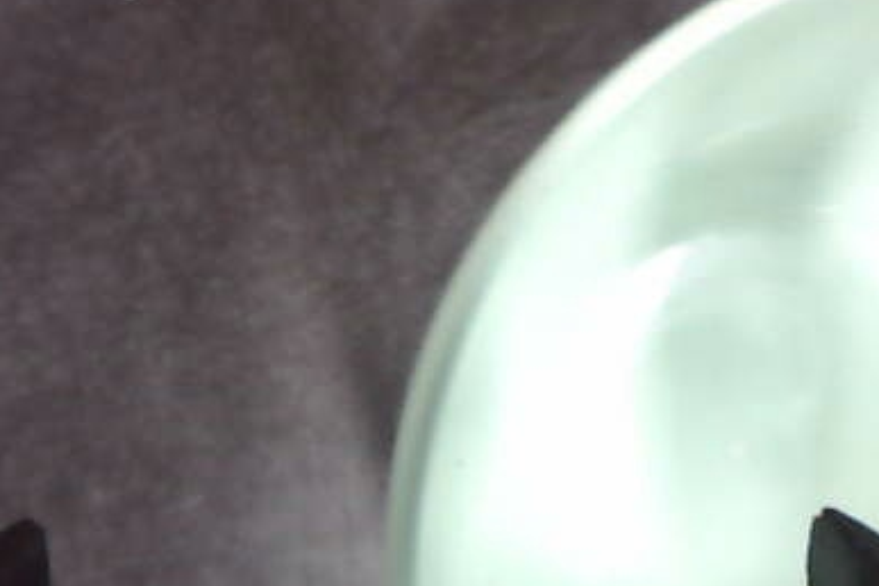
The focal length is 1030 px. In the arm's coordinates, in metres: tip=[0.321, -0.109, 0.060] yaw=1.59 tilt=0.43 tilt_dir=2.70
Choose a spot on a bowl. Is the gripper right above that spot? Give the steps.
Bowl: pixel (782, 387)
Going straight down, the gripper lands at: (438, 541)
Error right in the picture: about 0.065 m
Error up in the picture: about 0.015 m
Picture right, in the arm's axes = (cos(yaw), sin(yaw)) = (cos(1.59), sin(1.59)) = (-0.019, 1.000)
Picture up, in the arm's axes = (-sin(yaw), cos(yaw)) = (-1.000, -0.019)
Move = error right * picture right + error up * picture up = 0.065 * (-0.019, 1.000) + 0.015 * (-1.000, -0.019) = (-0.016, 0.065) m
Target = tip + move = (0.321, -0.109) + (-0.016, 0.065) = (0.305, -0.044) m
Distance to move = sqrt((-0.016)^2 + 0.065^2) = 0.067 m
Lined up (within 0.02 m)? 0.067 >= 0.02, so no
